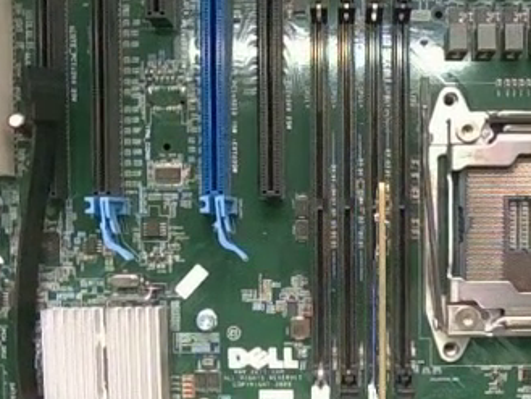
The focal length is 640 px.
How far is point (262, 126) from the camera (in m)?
0.237
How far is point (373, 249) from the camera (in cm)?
24.1
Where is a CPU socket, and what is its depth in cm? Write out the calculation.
Location: (528, 222)
Edge pixels: (523, 113), (525, 335)
Size in the image = √((525 − 523)² + (335 − 113)²) = 222 px
Actual size ≈ 8.4 cm
Distance = focal length × actual size ÷ size in the image = 640 × 8.4 ÷ 222 = 24.2 cm
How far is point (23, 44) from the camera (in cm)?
23.9
